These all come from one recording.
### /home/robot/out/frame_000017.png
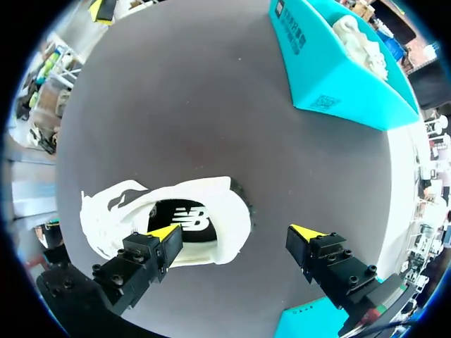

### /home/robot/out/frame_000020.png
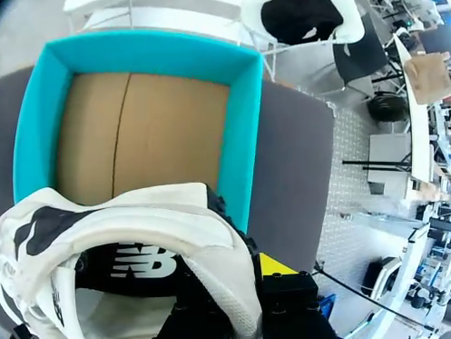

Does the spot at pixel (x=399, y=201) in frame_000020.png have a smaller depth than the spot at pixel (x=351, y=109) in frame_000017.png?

No

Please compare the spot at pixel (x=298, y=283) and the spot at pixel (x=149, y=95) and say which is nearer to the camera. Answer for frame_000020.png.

The spot at pixel (x=298, y=283)

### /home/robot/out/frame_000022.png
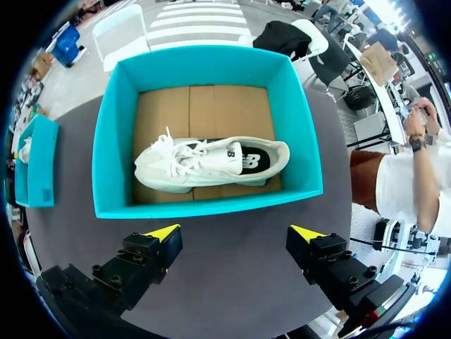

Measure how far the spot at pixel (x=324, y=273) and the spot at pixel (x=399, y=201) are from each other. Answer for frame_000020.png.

Approx. 1920 millimeters

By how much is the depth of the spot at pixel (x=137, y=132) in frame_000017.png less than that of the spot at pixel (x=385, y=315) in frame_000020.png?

1767 millimeters

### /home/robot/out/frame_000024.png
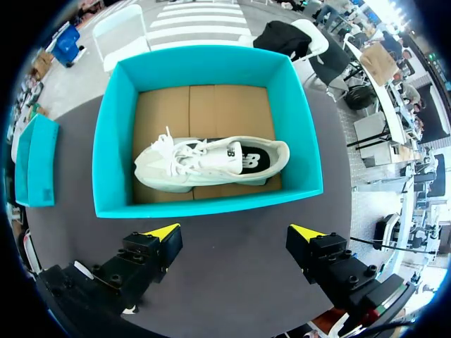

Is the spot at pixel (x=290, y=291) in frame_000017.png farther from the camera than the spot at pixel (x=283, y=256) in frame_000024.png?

No

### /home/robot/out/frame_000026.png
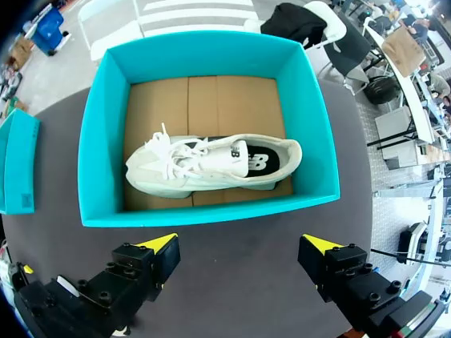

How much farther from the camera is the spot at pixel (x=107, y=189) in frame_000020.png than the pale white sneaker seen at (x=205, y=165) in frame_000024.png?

91 millimeters

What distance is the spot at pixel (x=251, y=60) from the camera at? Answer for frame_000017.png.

Approx. 217 millimeters

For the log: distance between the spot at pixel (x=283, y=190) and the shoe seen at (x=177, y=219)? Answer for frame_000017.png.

Approx. 153 millimeters

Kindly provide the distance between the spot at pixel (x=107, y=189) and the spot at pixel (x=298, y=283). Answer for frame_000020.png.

Approx. 359 millimeters

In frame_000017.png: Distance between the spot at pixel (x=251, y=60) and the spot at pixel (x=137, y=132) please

Approx. 238 millimeters

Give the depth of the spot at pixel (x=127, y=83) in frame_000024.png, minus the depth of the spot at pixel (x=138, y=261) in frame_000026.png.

155 millimeters

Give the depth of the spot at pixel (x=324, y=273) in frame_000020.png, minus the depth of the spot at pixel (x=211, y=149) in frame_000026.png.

998 millimeters

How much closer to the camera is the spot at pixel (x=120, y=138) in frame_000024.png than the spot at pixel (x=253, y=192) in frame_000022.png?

112 millimeters

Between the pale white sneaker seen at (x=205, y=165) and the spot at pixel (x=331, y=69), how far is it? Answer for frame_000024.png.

Approx. 1220 millimeters

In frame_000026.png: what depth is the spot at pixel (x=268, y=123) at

Approx. 351 millimeters

